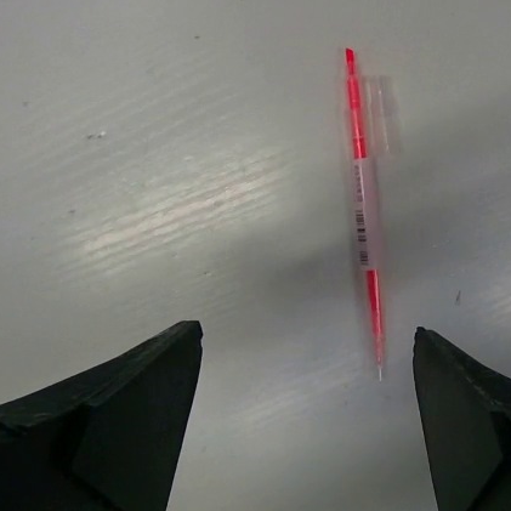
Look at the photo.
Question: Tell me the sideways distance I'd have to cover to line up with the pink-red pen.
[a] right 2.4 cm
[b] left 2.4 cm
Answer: [a]

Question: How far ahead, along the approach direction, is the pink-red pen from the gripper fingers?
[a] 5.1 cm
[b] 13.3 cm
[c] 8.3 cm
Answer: [c]

